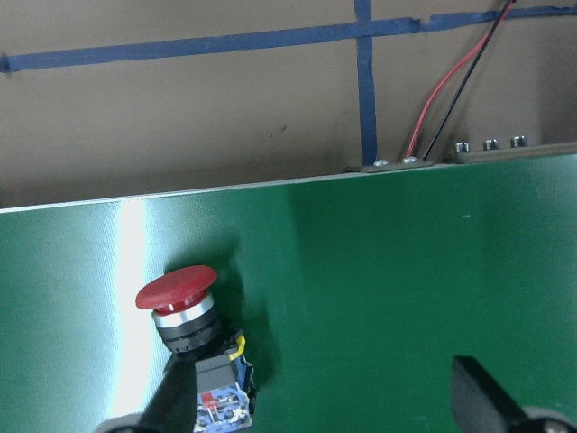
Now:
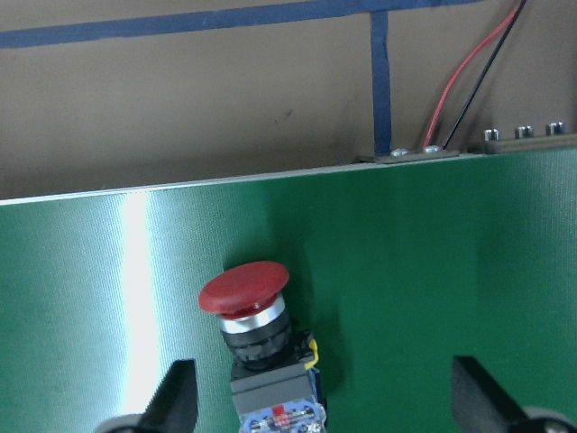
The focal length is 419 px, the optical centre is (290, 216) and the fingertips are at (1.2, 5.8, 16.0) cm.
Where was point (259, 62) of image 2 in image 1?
[256, 82]
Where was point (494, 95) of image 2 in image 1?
[469, 111]
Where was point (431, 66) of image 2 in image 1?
[411, 85]
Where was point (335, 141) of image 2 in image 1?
[326, 153]
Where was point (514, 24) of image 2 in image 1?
[485, 48]
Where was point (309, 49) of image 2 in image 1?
[302, 70]
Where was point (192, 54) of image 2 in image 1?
[196, 75]
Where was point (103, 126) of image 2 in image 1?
[113, 140]
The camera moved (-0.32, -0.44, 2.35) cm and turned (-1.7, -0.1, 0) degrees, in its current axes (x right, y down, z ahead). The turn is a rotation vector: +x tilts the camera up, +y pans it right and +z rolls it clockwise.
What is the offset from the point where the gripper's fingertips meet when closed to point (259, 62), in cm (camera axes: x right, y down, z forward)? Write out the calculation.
In image 1: (256, 82)
Lens distortion: small
Without the rotation = (256, 82) rotated by (1.7, 0.1, 0) degrees = (256, 68)
Disparity in y = 68 - 62 = 6 px, too small to triangulate
Estimated depth: about 24.6 cm
Right of the camera = (x - centre x) * depth / focal length = (259 - 290) * 24.6 / 419 = -1.8 cm
Down from the camera = (y - centre y) * depth / focal length = (62 - 216) * 24.6 / 419 = -9.0 cm
Offset = (right, down, depth) - fingertips = (-1.8, -9.0, 24.6) - (1.2, 5.8, 16.0) = (-3.0, -14.8, 8.6) cm
Between the fingers? no
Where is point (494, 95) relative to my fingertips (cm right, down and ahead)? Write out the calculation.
In image 1: (469, 111)
Lens distortion: small
Without the rotation = (469, 111) rotated by (1.7, 0.1, 0) degrees = (471, 98)
Disparity in x = 471 - 494 = -23 px
Pixels from centre = 471 - 290 = 181 px
Depth = (focal length * move right - pixels from centre * move ahead) / disparity = (419 * (-0.32) - 181 * 2.35) / (-23) = (-134.08 - 425.35) / (-23) = -559.43 / (-23) = 24.3 cm
Right of the camera = (x - centre x) * depth / focal length = (494 - 290) * 24.3 / 419 = 11.8 cm
Down from the camera = (y - centre y) * depth / focal length = (95 - 216) * 24.3 / 419 = -7.0 cm
Offset = (right, down, depth) - fingertips = (11.8, -7.0, 24.3) - (1.2, 5.8, 16.0) = (10.6, -12.8, 8.3) cm
Between the fingers? no
